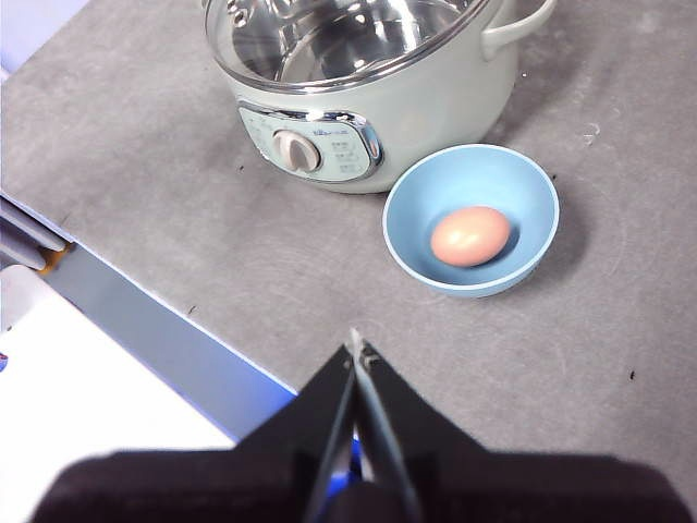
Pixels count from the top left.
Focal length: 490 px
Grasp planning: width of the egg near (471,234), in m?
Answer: 0.058 m
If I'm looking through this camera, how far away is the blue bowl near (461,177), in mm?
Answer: 386 mm
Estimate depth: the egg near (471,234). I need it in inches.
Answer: 14.0 in
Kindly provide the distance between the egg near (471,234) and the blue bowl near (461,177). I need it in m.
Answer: 0.056 m
